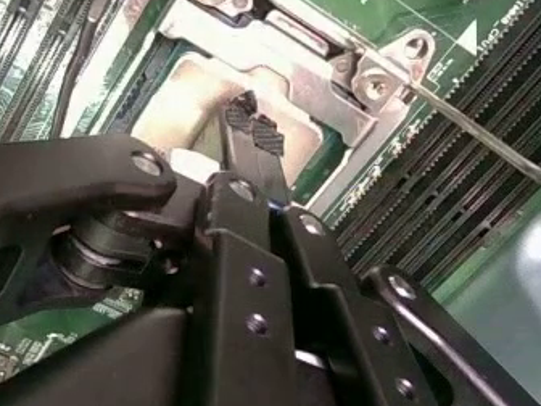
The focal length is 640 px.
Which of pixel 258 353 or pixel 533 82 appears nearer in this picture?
pixel 258 353

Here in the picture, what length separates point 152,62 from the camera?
15.0 centimetres

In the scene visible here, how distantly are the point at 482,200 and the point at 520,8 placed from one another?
5.2cm

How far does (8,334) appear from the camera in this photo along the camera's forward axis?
0.637 ft

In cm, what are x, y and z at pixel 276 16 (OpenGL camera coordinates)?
(0.1, 4.3, -14.7)

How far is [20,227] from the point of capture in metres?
0.09

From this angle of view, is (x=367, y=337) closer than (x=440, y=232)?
Yes

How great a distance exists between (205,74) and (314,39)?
27mm

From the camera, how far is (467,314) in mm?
197

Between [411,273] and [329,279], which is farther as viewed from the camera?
[411,273]

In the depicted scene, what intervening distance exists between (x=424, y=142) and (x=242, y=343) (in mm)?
108

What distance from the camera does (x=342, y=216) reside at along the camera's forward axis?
0.18 m

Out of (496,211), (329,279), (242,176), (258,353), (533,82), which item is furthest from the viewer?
(496,211)

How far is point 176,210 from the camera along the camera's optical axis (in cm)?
11.5

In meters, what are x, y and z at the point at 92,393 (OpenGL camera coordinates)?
(-0.019, -0.021, -0.068)

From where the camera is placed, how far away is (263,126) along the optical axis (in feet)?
0.51

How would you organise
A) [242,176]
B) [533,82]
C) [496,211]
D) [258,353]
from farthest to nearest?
[496,211]
[533,82]
[242,176]
[258,353]

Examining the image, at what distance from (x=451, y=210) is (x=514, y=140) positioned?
25 mm

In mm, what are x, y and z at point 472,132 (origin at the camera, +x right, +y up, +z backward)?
(49, 17, -161)

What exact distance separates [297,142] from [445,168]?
4.3 cm

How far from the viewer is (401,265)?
0.631 feet

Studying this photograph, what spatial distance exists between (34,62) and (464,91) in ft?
0.35

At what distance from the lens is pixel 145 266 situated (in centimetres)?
11.2
